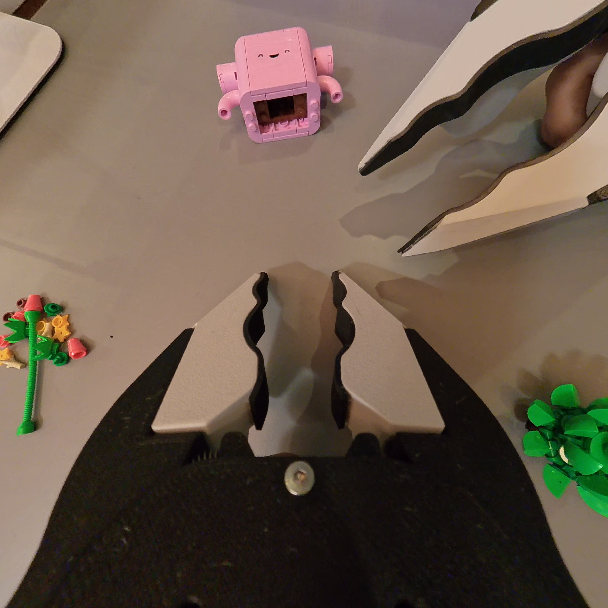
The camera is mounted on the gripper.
Q1. From the camera's viewpoint, is pixel [6, 311] closer in than pixel [418, 101]? Write 1 for yes and 0 for no.
A1. 0

Q2. Distance from pixel [122, 159] to pixel [34, 135]?
A2. 76 mm.

Q3. I'm trying to figure out if pixel [122, 159] or pixel [577, 542] is closer to the camera. Which?
A3. Pixel [577, 542].

Q4. depth from camera for pixel [336, 273]
A4. 139 mm.

Q5. depth check: pixel [239, 269] vs pixel [34, 135], which is farther
A5. Pixel [34, 135].

